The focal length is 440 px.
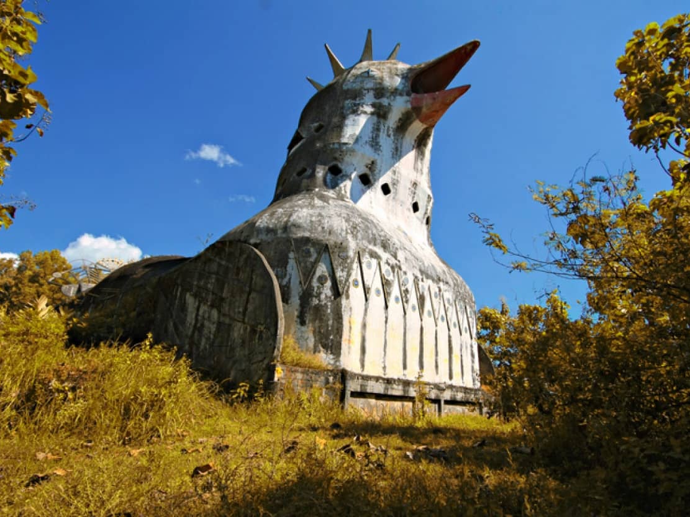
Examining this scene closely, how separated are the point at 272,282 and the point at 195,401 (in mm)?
2277

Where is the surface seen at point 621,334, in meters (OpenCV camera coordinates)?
(2.49, 0.69, 4.00)

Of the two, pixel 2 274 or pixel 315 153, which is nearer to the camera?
pixel 315 153

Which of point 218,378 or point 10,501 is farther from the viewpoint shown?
point 218,378

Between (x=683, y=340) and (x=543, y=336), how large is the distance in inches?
53.9

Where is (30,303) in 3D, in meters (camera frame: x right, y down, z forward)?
(-5.82, 0.84, 8.16)

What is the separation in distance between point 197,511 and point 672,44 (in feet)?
14.4

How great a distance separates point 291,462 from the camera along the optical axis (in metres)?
3.63

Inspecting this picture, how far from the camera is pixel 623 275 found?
4086mm

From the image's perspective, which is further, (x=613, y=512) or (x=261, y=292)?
(x=261, y=292)

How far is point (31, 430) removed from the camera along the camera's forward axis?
14.8 feet

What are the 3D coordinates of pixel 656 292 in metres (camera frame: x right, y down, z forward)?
(2.50, 0.27, 3.57)

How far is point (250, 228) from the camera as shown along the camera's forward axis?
30.0ft

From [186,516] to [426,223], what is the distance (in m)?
10.8

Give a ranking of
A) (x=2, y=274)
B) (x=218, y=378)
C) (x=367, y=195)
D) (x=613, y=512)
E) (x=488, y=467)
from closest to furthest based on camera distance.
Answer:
(x=613, y=512)
(x=488, y=467)
(x=218, y=378)
(x=367, y=195)
(x=2, y=274)

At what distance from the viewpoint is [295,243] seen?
8.49 m

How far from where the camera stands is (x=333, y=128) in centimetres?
1172

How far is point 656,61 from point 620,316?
2313 millimetres

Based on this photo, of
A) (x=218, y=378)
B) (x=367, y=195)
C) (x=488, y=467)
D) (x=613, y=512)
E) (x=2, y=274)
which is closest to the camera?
(x=613, y=512)

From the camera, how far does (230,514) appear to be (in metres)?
2.62

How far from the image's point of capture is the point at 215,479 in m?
3.07

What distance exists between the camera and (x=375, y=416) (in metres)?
7.34

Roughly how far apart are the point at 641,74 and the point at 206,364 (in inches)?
281
